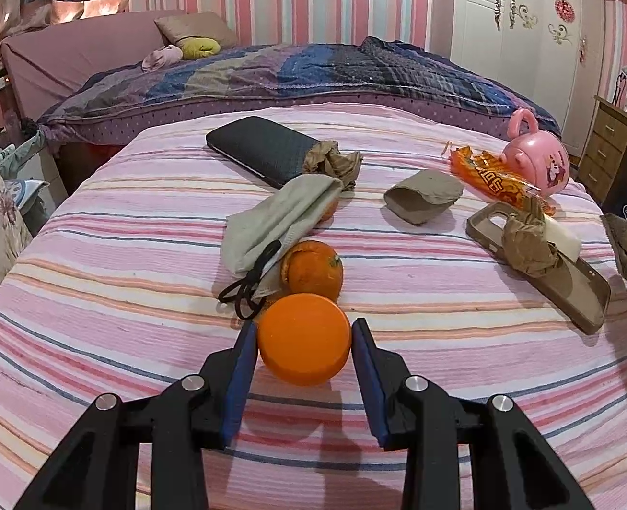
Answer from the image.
Question: i need the depth for the tangerine at pixel (313, 269)
A. 23 centimeters B. 11 centimeters C. 16 centimeters D. 7 centimeters
Answer: C

Question: If I'm looking through this camera, how far away is the grey cloth pouch at pixel (275, 224)?
A. 17 centimeters B. 5 centimeters C. 10 centimeters
Answer: A

Question: How far apart, point to point, are the point at (268, 161) and the pink toy handbag at pixel (536, 157)?
A. 11 centimeters B. 18 centimeters C. 28 centimeters
Answer: C

Question: How far from the camera would you say the orange snack wrapper at pixel (491, 176) is?
A. 25 centimeters B. 17 centimeters
Answer: A

Question: Estimate how far the tangerine at pixel (313, 269) lies from the orange snack wrapper at pixel (491, 176) in the physical scene.
A. 14 centimeters B. 22 centimeters C. 9 centimeters
Answer: B

Question: How far is the striped pink bedspread at pixel (112, 358) located from the dark purple-blue quilt at pixel (304, 75)?
A. 135 centimeters B. 86 centimeters C. 212 centimeters
Answer: B

